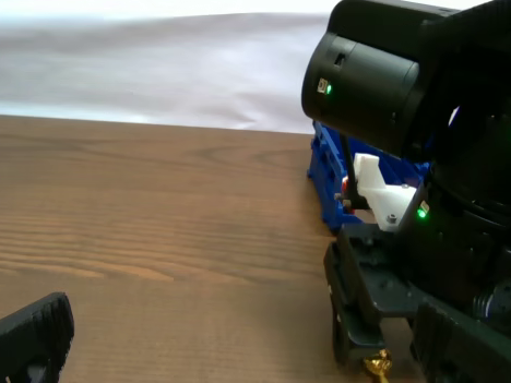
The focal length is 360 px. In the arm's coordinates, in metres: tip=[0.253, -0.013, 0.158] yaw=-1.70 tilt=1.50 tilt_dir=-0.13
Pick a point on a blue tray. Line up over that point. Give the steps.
Blue tray: at (324, 186)
Spot straight below the gripper: below the image
Offset right in the image ≈ 0.095 m
Offset up in the image ≈ 0.296 m
Image right, in the arm's axes = (cos(yaw), sin(yaw)) = (cos(-1.70), sin(-1.70)) = (-0.129, -0.992)
Image up, in the arm's axes = (-sin(yaw), cos(yaw)) = (0.992, -0.129)
Move = offset right × image right + offset up × image up = 0.095 × (-0.129, -0.992) + 0.296 × (0.992, -0.129) = (0.281, -0.132) m
Goal = tip + move = (0.253, -0.013) + (0.281, -0.132) = (0.534, -0.145) m
Distance to move = √(0.281² + (-0.132)²) = 0.310 m
Already lined up (within 0.02 m)? 0.310 ≥ 0.02, so no
